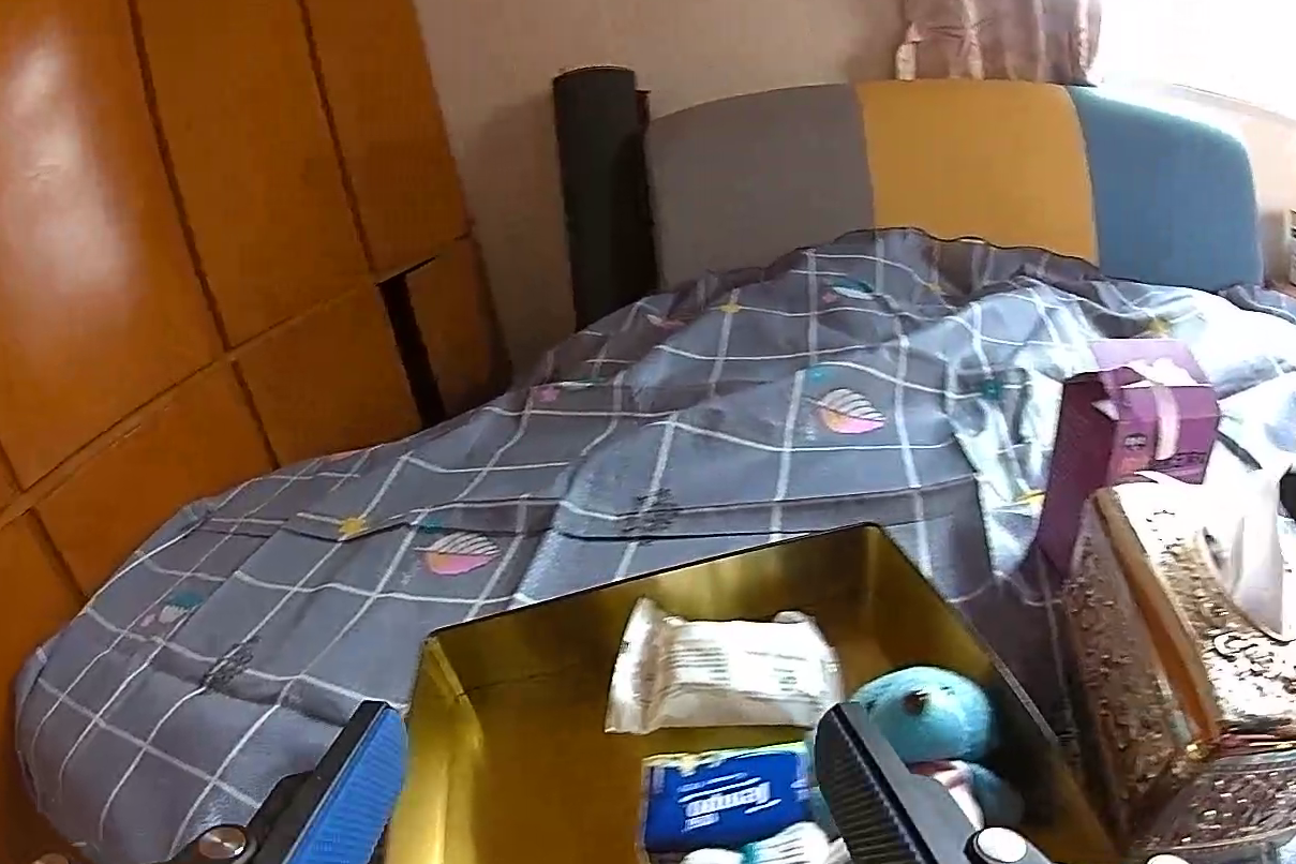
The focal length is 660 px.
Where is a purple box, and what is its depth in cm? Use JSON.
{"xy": [1145, 411], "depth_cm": 26.9}
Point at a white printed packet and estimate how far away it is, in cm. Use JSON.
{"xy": [680, 671], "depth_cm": 32.0}
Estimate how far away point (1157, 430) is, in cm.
27.1
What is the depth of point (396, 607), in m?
0.497
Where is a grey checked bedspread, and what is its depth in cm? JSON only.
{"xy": [870, 376], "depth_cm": 59.0}
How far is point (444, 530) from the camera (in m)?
0.566
